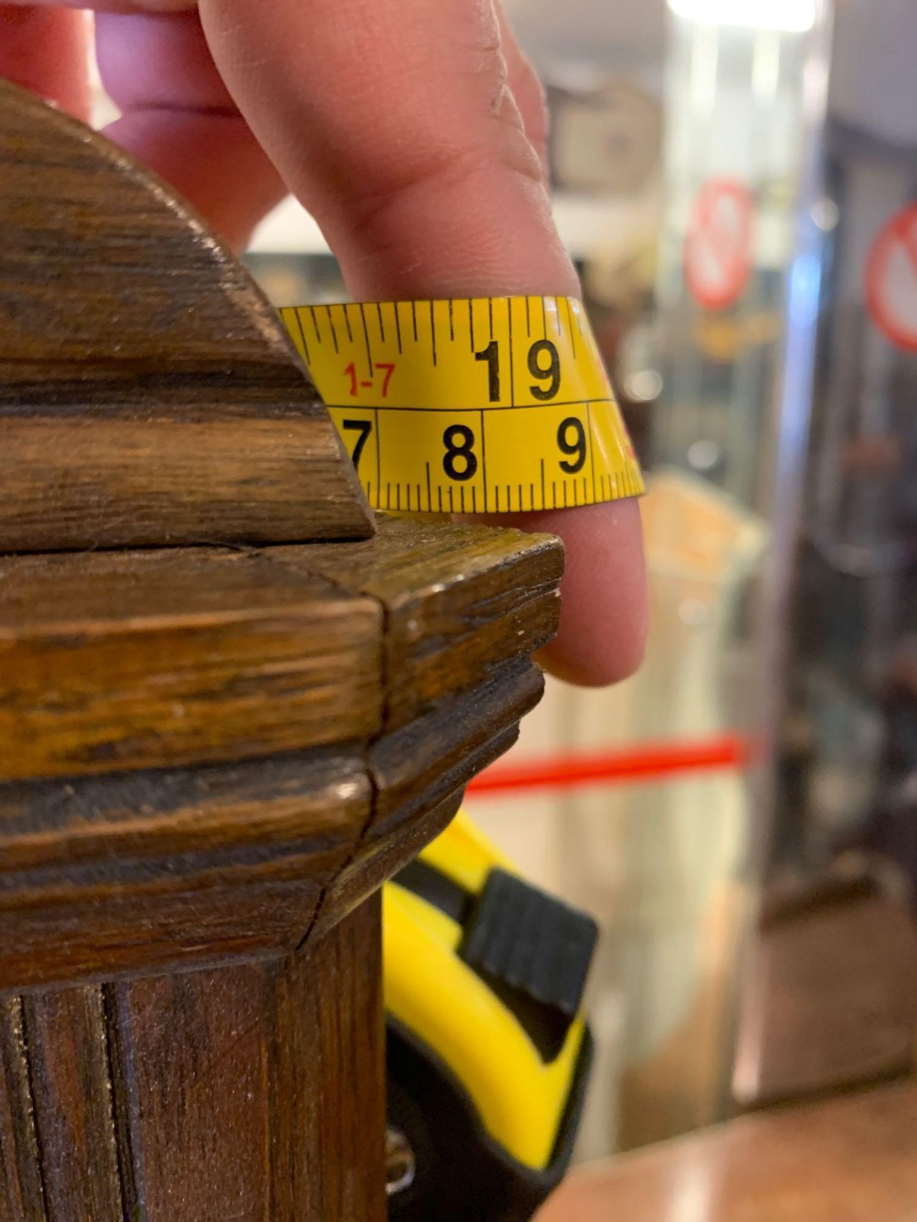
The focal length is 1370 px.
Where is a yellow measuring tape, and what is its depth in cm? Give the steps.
Pixel: (471, 402)
Edges: (300, 353), (632, 449)
Span in the image = sqrt((632 - 300)**2 + (449 - 353)**2) = 346 px
True span ~ 3.6 cm
Distance = focal length * true span / span in the image = 1370 * 3.6 / 346 = 14.3 cm
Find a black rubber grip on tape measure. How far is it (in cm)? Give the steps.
Pixel: (530, 956)
Edges: (495, 870), (561, 1046)
Span in the image = sqrt((561 - 495)**2 + (1046 - 870)**2) = 188 px
True span ~ 2.0 cm
Distance = focal length * true span / span in the image = 1370 * 2.0 / 188 = 14.6 cm
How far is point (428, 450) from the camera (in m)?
0.142
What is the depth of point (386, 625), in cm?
9.6
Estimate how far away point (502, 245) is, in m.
0.137
